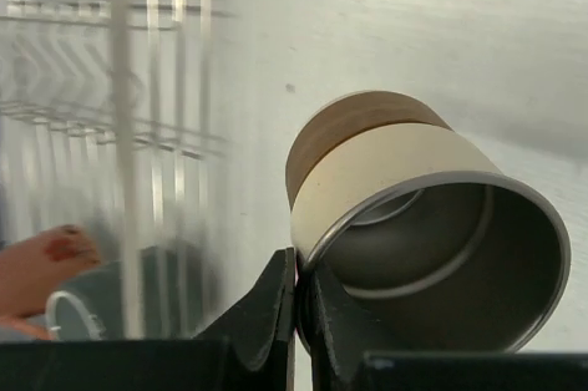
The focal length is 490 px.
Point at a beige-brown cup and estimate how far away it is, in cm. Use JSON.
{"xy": [449, 248], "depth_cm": 18.7}
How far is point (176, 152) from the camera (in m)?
0.43
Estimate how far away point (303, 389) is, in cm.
40.0
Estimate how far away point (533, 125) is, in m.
0.26
